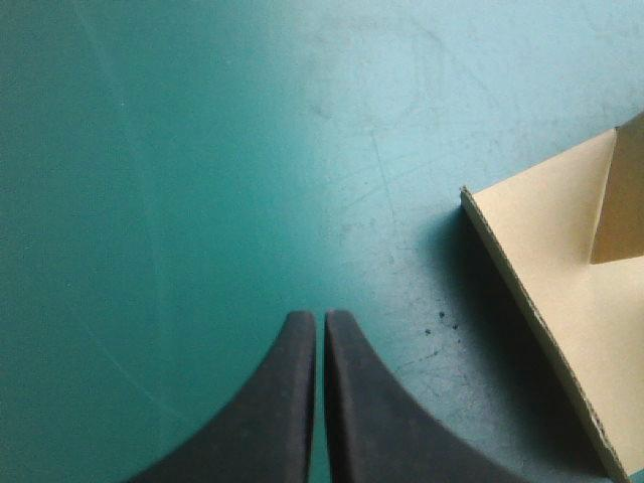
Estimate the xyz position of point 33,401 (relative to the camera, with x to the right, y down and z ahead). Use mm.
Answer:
(-175, 114, 309)

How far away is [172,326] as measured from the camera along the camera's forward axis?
12.21 inches

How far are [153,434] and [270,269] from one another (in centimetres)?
11.9

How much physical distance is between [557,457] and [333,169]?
21.0cm

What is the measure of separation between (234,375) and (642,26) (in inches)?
13.24

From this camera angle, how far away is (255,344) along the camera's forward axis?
0.304 metres

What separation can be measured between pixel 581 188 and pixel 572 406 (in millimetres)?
127

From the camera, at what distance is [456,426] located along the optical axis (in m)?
0.288

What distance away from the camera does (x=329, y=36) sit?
1.097 feet

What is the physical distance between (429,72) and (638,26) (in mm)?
134

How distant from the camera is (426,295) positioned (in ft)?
0.990

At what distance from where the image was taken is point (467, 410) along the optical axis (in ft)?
0.948

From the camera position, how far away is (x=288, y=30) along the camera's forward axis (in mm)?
338

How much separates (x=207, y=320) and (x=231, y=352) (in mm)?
25

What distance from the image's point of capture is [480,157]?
31.3 cm

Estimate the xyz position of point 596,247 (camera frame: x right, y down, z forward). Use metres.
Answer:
(0.164, 0.018, 0.296)

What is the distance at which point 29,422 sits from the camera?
30.7 centimetres

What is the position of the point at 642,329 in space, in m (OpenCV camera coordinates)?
(0.187, 0.065, 0.290)
